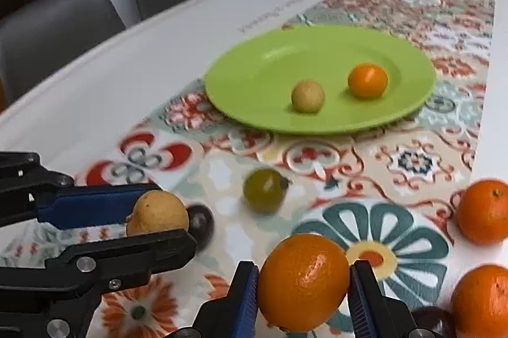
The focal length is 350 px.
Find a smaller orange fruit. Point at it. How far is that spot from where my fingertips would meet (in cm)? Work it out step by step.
Where the fingertips would meet: pixel (306, 272), depth ~ 12.9 cm
Smaller orange fruit: pixel (366, 81), depth ~ 28.5 cm
Forward = object depth - fingertip depth = 28.5 - 12.9 = 15.6 cm
Right of the fingertips ~ 5.1 cm
Down from the fingertips ~ -11.4 cm
Distance = sqrt(forward**2 + right**2 + down**2) = sqrt(15.6**2 + 5.1**2 + (-11.4)**2) = 20.0 cm
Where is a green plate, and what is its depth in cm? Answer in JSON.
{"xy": [251, 79], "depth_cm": 33.8}
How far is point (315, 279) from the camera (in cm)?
10.7
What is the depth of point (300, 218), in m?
0.216
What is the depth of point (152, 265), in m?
0.117
